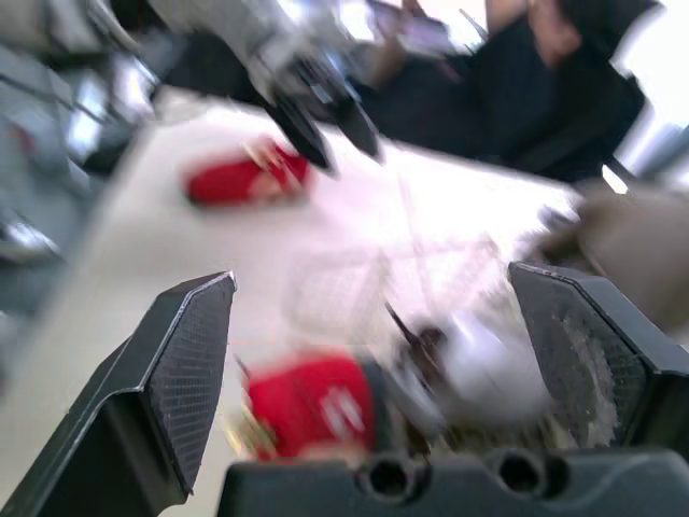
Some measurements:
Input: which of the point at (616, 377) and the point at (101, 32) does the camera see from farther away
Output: The point at (101, 32) is further away.
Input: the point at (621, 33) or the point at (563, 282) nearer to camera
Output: Pretty sure it's the point at (563, 282).
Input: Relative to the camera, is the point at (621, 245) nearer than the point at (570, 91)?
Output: yes
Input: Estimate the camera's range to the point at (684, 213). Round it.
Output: It's about 17 centimeters away.
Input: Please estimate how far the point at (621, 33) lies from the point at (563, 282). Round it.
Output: Just about 111 centimeters.
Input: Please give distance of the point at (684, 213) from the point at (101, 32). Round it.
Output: Close to 41 centimeters.
